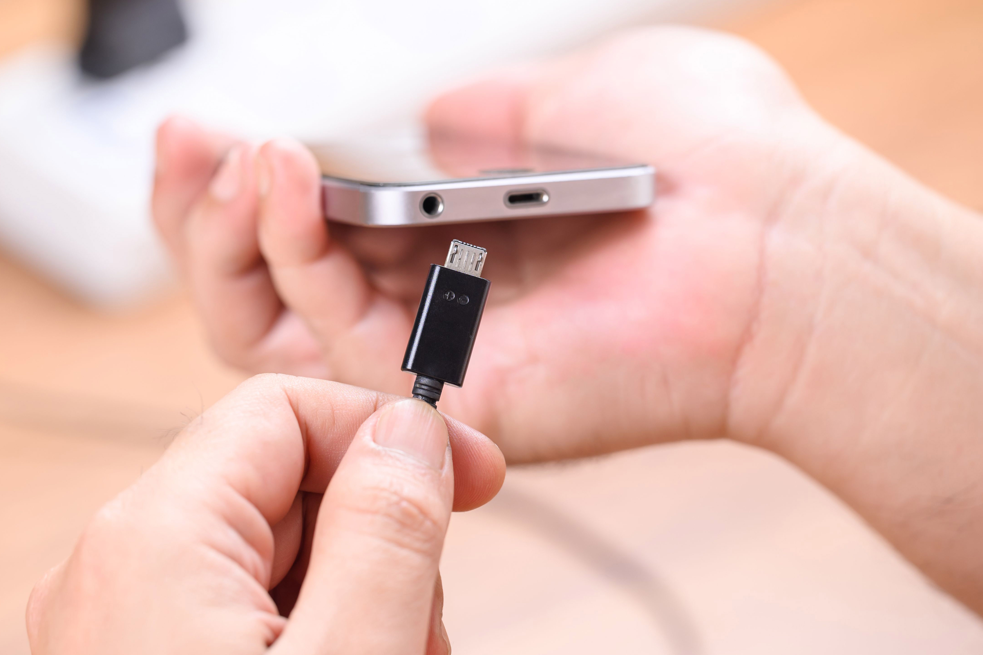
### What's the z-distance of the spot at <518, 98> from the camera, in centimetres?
Roughly 38 centimetres

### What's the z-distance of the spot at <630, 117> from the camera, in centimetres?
Roughly 35 centimetres

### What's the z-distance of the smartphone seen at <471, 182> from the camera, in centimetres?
Roughly 29 centimetres

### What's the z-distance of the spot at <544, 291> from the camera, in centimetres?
Roughly 33 centimetres

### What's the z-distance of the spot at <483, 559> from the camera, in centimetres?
Roughly 38 centimetres

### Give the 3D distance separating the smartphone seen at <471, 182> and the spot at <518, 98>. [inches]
Roughly 4 inches

